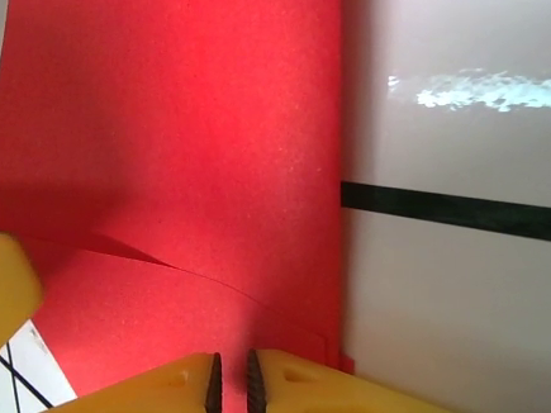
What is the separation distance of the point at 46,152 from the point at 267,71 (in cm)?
6.7

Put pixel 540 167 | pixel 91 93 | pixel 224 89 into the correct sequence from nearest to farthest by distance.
pixel 540 167 → pixel 224 89 → pixel 91 93

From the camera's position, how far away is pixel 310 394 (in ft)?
0.241

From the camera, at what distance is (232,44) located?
77mm

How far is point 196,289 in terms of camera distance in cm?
9.5

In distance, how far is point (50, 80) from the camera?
0.108m

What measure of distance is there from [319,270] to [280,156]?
19mm

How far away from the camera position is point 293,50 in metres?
0.071

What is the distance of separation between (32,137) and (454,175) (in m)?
0.096

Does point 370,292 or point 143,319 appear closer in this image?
point 370,292

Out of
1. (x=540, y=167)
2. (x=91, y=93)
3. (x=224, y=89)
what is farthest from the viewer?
(x=91, y=93)

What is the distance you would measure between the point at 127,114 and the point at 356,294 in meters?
0.054

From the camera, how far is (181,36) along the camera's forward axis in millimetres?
83

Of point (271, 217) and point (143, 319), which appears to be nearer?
point (271, 217)

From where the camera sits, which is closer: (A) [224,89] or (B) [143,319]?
(A) [224,89]

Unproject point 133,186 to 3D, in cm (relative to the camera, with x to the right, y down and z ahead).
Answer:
(-2.9, -0.4, 9.9)

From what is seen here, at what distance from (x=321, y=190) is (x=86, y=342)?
8.1 centimetres

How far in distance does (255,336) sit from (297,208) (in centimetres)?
2.7

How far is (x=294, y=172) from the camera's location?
7.6 cm

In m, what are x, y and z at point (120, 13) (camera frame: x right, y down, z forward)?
(-0.029, -0.036, 0.091)

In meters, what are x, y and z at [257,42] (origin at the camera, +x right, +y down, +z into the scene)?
(-0.003, -0.024, 0.074)

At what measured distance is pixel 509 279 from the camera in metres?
0.064

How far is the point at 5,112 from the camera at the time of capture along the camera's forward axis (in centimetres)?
12.0
